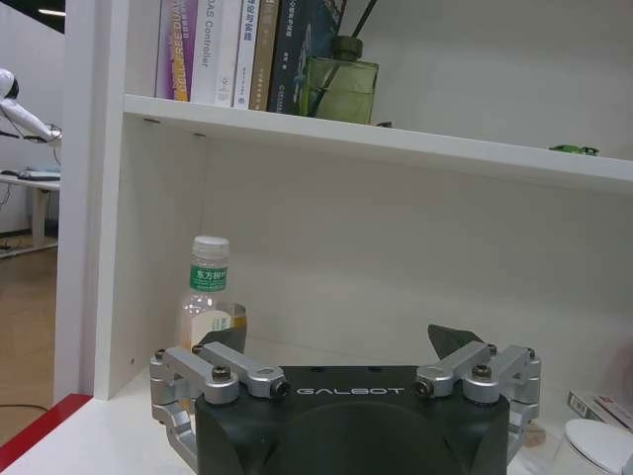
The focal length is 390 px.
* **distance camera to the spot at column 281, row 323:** 66.9 centimetres
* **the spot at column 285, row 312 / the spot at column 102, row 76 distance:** 50.0 centimetres
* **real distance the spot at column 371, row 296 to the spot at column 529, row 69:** 41.8 centimetres
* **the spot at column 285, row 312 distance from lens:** 66.6 centimetres
